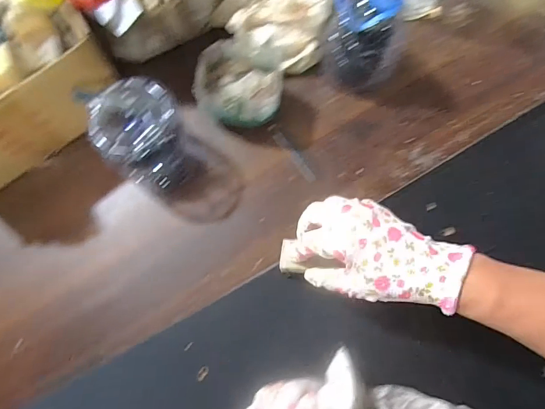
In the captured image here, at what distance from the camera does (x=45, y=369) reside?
0.406m

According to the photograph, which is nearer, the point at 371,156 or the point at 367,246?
the point at 367,246

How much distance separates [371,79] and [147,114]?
0.966 ft

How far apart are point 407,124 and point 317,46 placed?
6.29 inches

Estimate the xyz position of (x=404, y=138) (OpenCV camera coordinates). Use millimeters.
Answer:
(175, -86, 482)

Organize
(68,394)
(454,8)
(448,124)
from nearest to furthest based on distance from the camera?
1. (68,394)
2. (448,124)
3. (454,8)

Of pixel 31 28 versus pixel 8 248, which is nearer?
pixel 31 28

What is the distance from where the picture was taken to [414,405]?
318mm

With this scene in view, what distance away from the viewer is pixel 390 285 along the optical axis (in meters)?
0.283

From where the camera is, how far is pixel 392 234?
291mm

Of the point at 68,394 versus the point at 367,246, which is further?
the point at 68,394

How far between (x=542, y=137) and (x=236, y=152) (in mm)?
357

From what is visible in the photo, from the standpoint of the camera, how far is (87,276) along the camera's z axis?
1.470 feet

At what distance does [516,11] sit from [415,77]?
193mm

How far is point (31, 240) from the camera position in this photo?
0.469m

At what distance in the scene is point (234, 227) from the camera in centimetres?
45.9

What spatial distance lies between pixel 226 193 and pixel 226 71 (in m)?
0.156

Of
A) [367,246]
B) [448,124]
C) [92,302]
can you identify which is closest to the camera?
[367,246]

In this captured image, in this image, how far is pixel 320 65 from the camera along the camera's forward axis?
0.505 metres

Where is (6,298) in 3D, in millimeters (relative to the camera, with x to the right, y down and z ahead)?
(-339, 120, 447)

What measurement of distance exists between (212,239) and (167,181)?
0.095 metres

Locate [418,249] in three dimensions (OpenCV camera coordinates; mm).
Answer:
(117, 37, 287)

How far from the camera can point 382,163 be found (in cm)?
47.5
